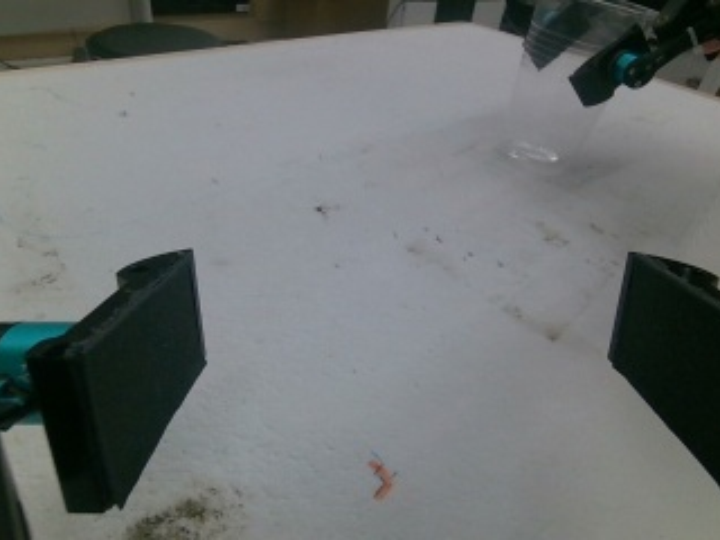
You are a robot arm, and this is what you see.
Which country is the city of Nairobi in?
Kenya
distance camera the small orange scrap at (381, 482)
13 centimeters
Please give distance of the cup at (547, 102) from the small orange scrap at (381, 482).
26 centimeters
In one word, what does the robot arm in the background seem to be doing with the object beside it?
grasping
depth of point (120, 239)
20 centimeters
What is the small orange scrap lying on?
a white tabletop
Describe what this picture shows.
A pair of black gripper fingers is open over a stained white table, while another black and teal gripper is at a clear plastic cup in the upper right.
How far does the camera sit from the cup at (547, 102)?
30 centimeters
